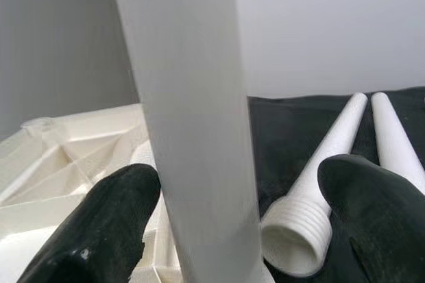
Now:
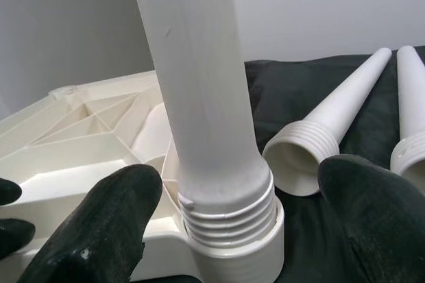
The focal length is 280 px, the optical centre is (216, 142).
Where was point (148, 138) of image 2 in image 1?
hidden
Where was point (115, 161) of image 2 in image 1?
hidden
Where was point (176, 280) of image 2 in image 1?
out of view
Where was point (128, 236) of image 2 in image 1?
on the gripper
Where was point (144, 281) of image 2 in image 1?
out of view
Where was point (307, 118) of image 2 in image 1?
[300, 190]
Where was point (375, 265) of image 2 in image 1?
on the gripper
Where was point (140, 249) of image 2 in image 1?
on the gripper
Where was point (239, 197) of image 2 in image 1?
out of view
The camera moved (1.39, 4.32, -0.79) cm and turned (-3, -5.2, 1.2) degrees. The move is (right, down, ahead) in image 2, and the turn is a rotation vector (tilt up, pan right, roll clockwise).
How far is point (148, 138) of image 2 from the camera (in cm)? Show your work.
In image 1: hidden, so can't triangulate
Estimated depth ~ 32.2 cm
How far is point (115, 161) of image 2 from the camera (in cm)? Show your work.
In image 1: hidden, so can't triangulate
Estimated depth ~ 29.0 cm
